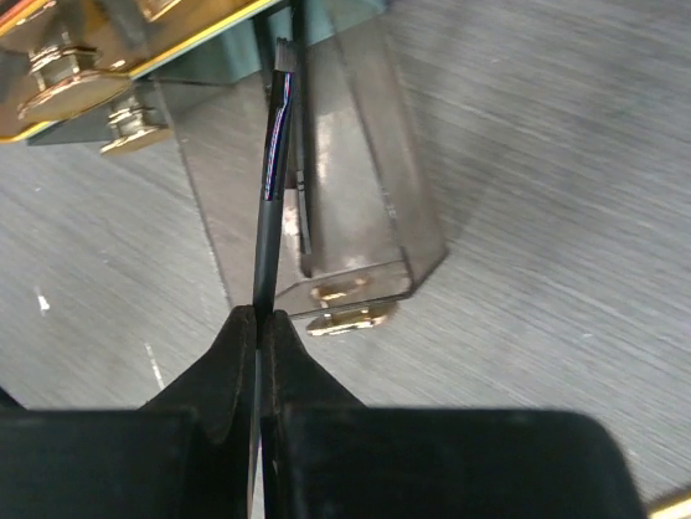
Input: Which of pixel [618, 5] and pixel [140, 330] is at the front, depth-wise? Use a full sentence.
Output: From the camera's viewpoint, the closer of pixel [618, 5] and pixel [140, 330] is pixel [618, 5].
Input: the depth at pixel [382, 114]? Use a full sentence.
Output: Looking through the camera, pixel [382, 114] is about 0.247 m away.
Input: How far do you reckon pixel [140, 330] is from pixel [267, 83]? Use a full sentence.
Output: The real-world distance between pixel [140, 330] and pixel [267, 83] is approximately 0.176 m.
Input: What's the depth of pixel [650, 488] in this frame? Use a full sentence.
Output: The distance between the lens and pixel [650, 488] is 0.244 m.
